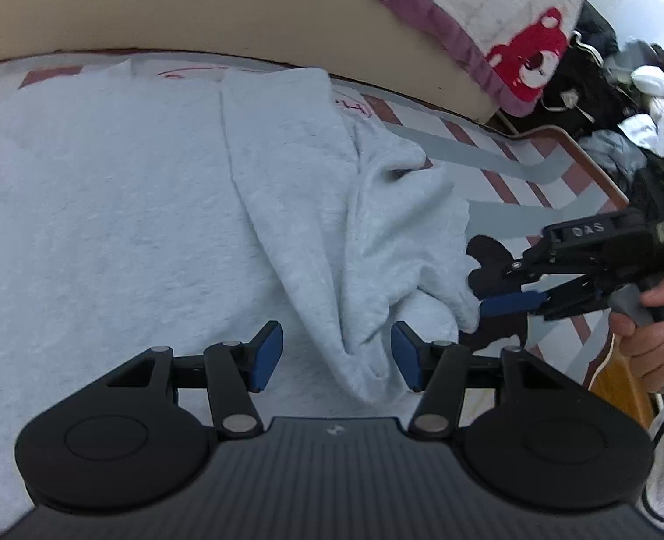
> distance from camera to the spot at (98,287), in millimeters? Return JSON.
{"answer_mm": 139}
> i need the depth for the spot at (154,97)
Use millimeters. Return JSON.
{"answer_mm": 232}
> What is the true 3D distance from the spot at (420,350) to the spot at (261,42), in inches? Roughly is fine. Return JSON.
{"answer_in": 16}
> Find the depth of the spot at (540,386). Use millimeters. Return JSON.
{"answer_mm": 75}
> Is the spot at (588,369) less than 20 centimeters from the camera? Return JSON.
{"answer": false}
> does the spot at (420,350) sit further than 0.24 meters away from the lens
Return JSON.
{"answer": false}
